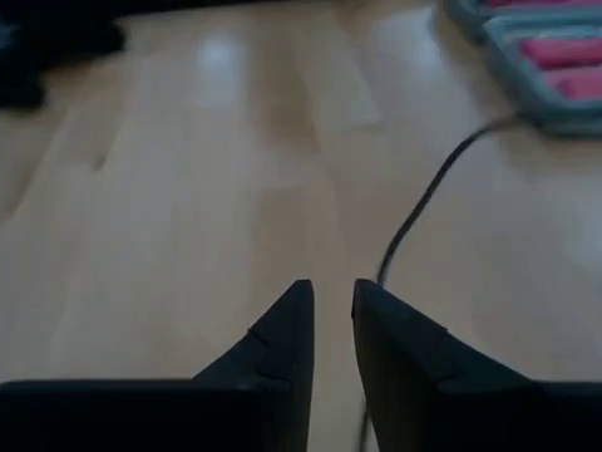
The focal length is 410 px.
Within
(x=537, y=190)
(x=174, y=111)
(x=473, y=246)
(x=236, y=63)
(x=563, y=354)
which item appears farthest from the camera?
(x=236, y=63)

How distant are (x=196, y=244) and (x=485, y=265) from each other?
13.6 centimetres

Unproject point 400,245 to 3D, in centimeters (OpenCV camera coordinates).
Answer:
(4.7, 0.9, 19.5)

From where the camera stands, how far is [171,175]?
0.237m

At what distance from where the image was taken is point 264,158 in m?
0.243

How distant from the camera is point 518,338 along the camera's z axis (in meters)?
0.161

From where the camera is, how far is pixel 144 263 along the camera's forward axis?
0.194 metres

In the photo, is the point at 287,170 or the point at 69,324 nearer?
the point at 69,324

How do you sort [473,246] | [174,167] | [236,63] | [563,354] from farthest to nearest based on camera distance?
[236,63]
[174,167]
[473,246]
[563,354]

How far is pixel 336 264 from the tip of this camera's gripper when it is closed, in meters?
0.080

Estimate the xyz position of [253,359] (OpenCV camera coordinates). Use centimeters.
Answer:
(-0.7, 2.1, 6.4)

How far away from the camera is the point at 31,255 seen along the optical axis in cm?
20.1

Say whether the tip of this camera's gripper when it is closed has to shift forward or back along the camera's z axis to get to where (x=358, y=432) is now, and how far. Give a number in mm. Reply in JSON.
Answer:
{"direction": "forward", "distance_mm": 31}

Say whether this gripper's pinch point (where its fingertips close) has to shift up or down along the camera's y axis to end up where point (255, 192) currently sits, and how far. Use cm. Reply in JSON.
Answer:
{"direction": "up", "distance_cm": 3.7}

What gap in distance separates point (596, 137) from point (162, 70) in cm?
30.6

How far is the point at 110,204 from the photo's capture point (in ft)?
0.734

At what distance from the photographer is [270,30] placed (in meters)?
0.367

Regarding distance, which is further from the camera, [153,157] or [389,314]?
[153,157]

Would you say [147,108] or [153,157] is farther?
[147,108]

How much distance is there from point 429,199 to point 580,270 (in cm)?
7.4

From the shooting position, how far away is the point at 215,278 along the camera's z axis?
0.614 ft

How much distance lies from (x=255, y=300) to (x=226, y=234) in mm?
43

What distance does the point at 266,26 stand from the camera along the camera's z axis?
37.3 centimetres

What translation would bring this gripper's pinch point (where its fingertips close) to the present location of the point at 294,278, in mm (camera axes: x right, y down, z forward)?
(-12, 5, 76)

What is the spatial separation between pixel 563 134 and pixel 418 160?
0.302 ft

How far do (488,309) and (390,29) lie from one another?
278 mm

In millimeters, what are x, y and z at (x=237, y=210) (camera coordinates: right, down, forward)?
(-34, -8, 216)
